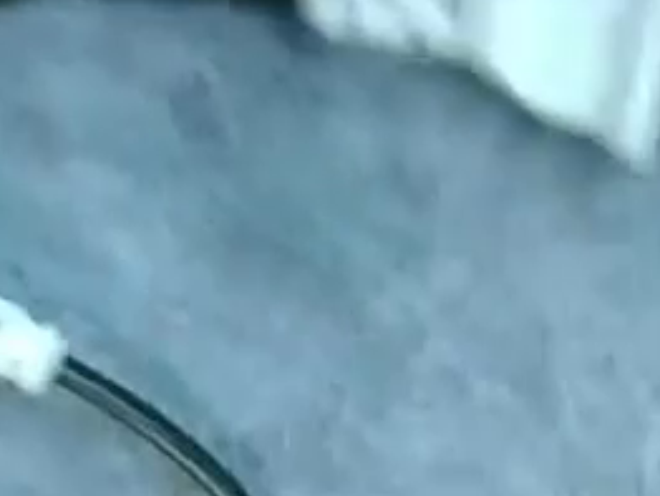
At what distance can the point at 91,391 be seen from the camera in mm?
141

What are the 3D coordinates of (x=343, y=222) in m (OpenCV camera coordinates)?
(0.002, -0.003, 0.135)

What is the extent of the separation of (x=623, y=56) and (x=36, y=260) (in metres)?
0.070

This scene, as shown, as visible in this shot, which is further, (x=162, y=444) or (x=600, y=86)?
(x=162, y=444)

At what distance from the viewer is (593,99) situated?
0.398 ft

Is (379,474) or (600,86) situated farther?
(379,474)

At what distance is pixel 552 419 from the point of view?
0.140m

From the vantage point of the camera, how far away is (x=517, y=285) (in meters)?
0.136

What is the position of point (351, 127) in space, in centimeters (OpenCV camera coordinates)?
(0.3, -1.4, 13.3)

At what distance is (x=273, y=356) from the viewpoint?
0.139 meters

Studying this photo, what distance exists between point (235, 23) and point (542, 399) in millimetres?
57

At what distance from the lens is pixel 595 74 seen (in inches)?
4.75

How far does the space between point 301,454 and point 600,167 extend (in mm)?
51

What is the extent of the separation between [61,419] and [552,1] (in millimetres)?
75

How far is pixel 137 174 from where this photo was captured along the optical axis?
5.31 inches

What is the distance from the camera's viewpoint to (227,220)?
136 mm

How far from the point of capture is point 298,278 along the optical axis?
0.450ft

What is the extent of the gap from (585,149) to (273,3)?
39 mm

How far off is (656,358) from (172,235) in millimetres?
60

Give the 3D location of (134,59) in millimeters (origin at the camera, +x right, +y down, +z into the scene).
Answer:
(-21, -20, 132)
